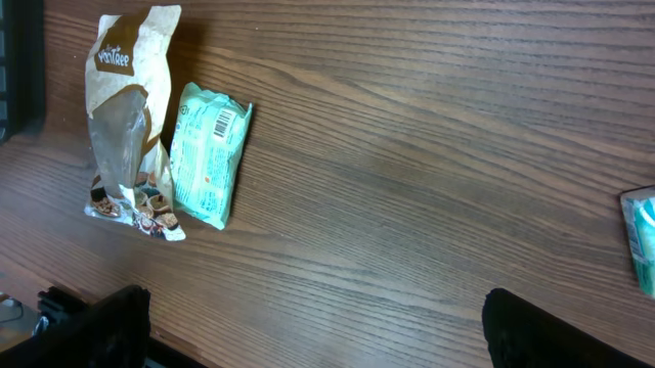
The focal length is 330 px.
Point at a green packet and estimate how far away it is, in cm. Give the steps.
Position in the image: (212, 118)
Endpoints: (191, 214), (218, 93)
Span in pixels = sqrt((218 - 191)^2 + (214 - 93)^2) = 124 px
Physical span ≈ 12.4 cm
Depth = focal length * physical span / span in pixels = 330 * 12.4 / 124 = 33.0 cm
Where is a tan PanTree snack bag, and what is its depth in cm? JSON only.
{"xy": [128, 77], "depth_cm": 29.9}
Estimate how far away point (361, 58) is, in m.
0.279
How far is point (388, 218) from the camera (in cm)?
29.8
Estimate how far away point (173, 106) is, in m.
0.345
